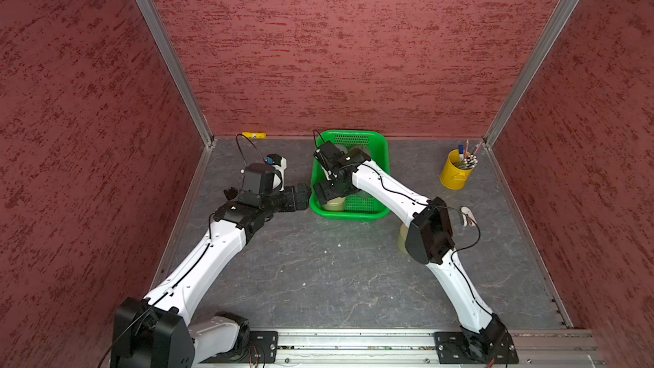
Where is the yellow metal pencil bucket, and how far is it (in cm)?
(452, 176), 101.8 cm
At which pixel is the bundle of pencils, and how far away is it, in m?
(467, 161), 0.941 m
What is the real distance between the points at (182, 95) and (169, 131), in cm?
16.0
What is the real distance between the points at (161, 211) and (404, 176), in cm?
85.0
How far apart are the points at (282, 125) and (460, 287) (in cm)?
88.2
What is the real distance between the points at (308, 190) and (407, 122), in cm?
60.8
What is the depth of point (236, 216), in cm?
57.1
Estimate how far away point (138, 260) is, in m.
0.838
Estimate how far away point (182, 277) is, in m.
0.453
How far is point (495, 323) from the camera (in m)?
0.670
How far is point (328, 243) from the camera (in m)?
0.942
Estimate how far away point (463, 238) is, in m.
0.955
